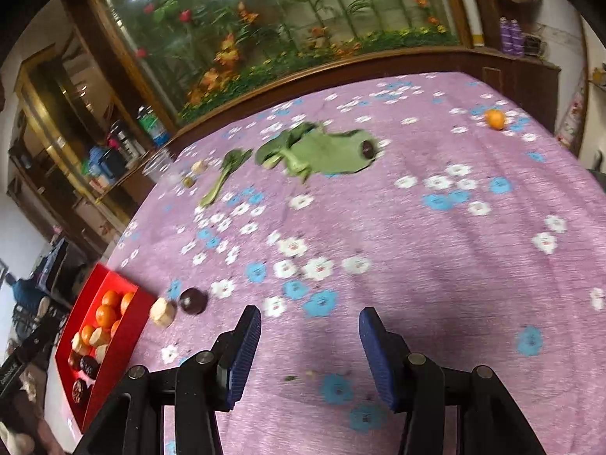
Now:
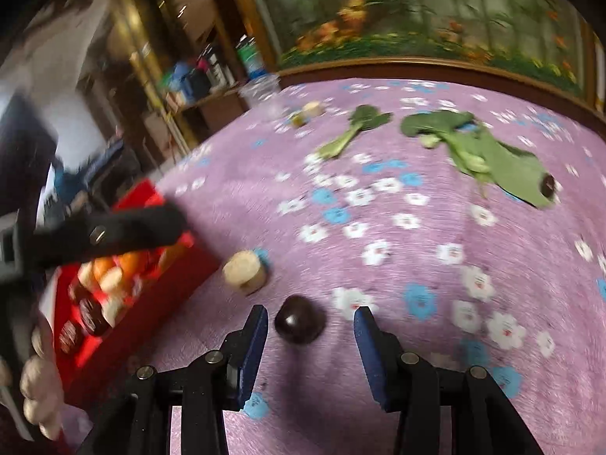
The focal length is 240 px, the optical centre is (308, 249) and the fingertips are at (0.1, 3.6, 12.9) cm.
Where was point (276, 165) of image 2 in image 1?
[179, 222]
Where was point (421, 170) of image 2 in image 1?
[262, 188]
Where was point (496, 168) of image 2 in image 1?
[317, 160]
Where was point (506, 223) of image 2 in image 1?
[320, 198]
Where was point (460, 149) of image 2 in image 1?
[289, 160]
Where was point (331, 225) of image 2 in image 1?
[209, 250]
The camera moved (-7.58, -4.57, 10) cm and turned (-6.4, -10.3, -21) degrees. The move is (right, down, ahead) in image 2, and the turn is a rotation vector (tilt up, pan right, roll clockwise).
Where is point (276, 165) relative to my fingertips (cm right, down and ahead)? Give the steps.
In image 1: (179, 222)
Lens distortion: too large to triangulate
Depth ≈ 27.4 cm
Right of the camera ≈ -3.8 cm
Down from the camera ≈ -10.0 cm
From the fingertips = (right, down, depth) - fingertips = (-3.8, -10.0, 27.4) - (0.1, 3.6, 12.9) = (-3.9, -13.6, 14.5) cm
Between the fingers? no
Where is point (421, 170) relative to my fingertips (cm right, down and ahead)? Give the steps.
In image 1: (262, 188)
Lens distortion: too large to triangulate
Depth ≈ 20.4 cm
Right of the camera ≈ 10.9 cm
Down from the camera ≈ -7.6 cm
From the fingertips = (right, down, depth) - fingertips = (10.9, -7.6, 20.4) - (0.1, 3.6, 12.9) = (10.8, -11.2, 7.5) cm
Between the fingers? no
